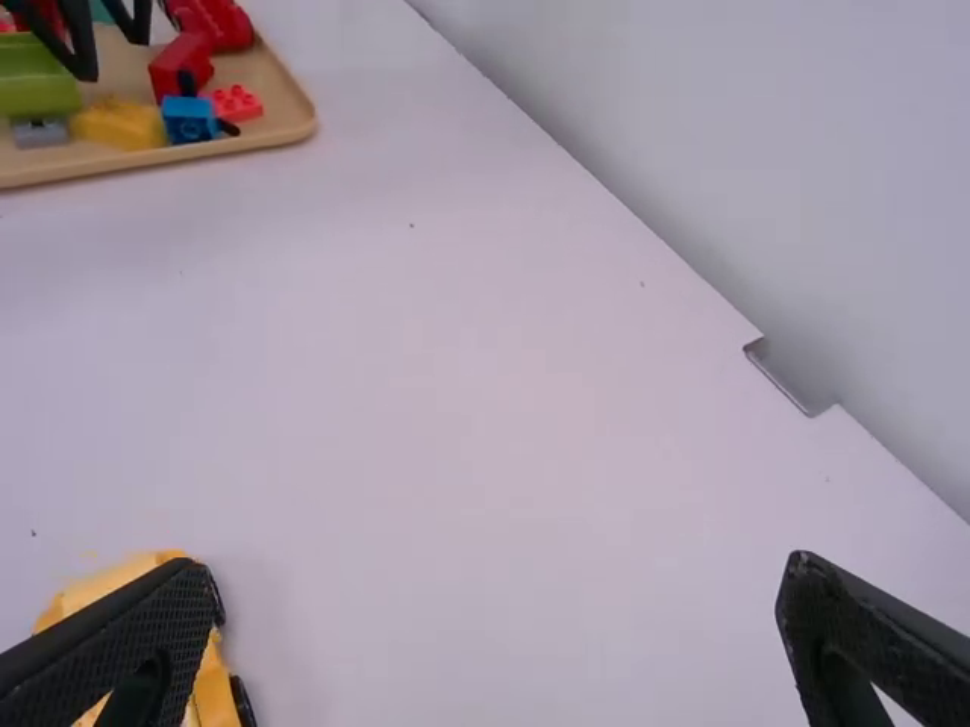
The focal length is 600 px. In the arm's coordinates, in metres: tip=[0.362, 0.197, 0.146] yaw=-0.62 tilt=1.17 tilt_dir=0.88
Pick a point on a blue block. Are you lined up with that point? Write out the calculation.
Blue block: pixel (190, 120)
Going straight down, the gripper lands: below the image
Offset right in the image: about -0.191 m
Offset up in the image: about 0.371 m
Image right, in the arm's axes = (cos(yaw), sin(yaw)) = (cos(-0.62), sin(-0.62)) = (0.814, -0.581)
Image up, in the arm's axes = (-sin(yaw), cos(yaw)) = (0.581, 0.814)
Move = offset right * image right + offset up * image up = -0.191 * (0.814, -0.581) + 0.371 * (0.581, 0.814) = (0.060, 0.413) m
New position = tip + move = (0.362, 0.197) + (0.060, 0.413) = (0.422, 0.610) m
Distance to move = sqrt(0.060^2 + 0.413^2) = 0.417 m
Lined up (within 0.02 m)? 0.417 >= 0.02, so no
